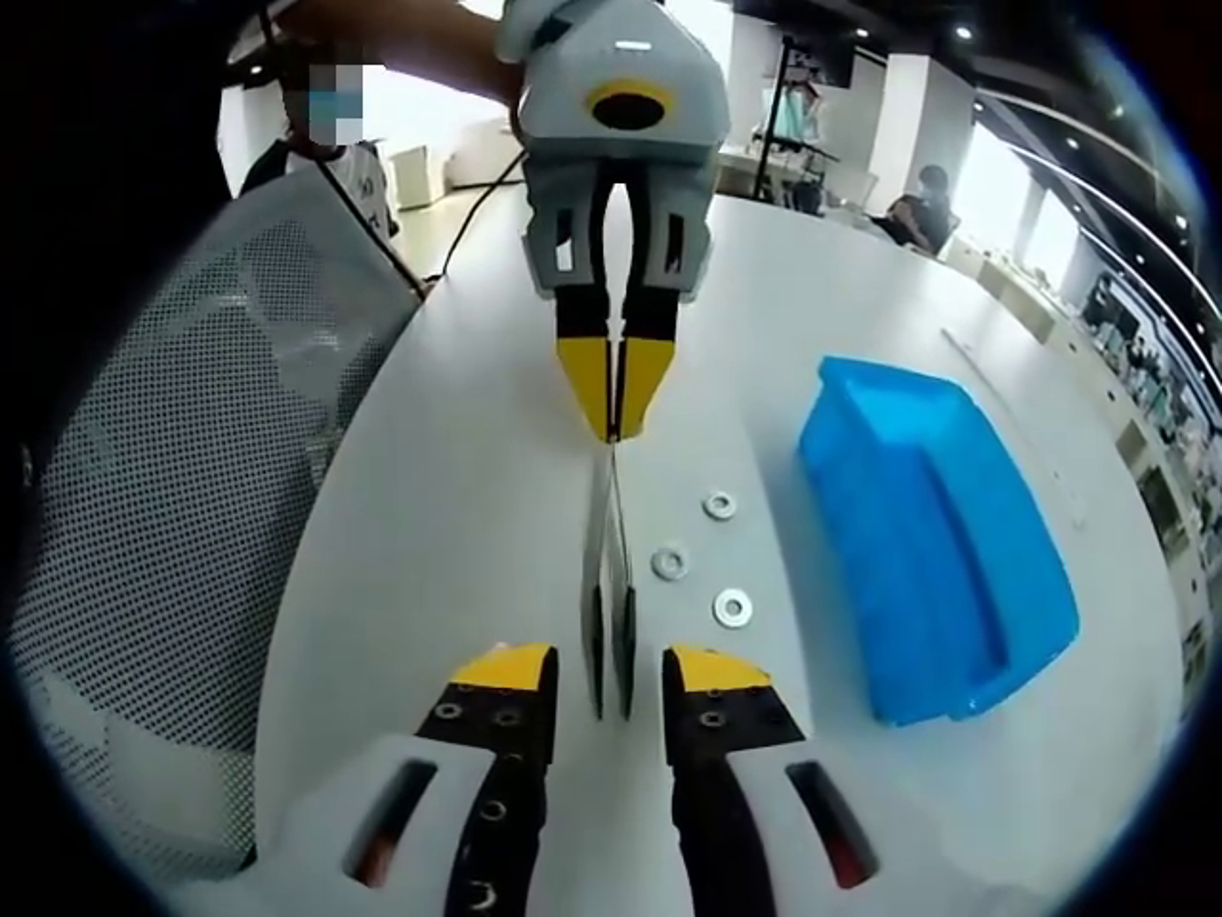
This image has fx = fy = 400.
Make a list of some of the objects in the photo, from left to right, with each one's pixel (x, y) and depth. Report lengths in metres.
1. metal washer: [669, 562]; 0.159 m
2. metal washer: [720, 507]; 0.178 m
3. metal washer: [732, 608]; 0.148 m

